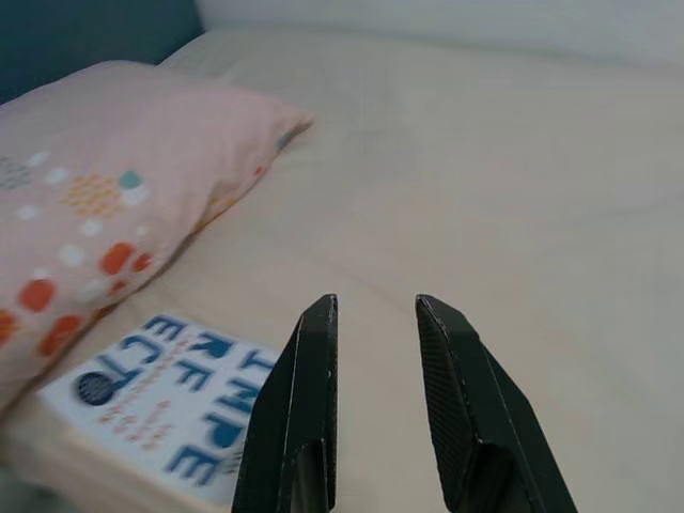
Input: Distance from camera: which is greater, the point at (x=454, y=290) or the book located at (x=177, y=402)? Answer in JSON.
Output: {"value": "point at (x=454, y=290)"}
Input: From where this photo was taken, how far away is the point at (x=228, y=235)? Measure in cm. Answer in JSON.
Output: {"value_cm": 56.4}
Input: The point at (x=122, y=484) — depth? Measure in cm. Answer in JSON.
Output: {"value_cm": 38.4}
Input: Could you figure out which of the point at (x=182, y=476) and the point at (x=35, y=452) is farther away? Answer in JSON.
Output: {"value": "point at (x=35, y=452)"}
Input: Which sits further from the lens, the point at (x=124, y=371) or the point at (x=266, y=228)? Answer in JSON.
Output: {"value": "point at (x=266, y=228)"}
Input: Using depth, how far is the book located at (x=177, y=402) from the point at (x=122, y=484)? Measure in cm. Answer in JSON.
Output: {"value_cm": 8.3}
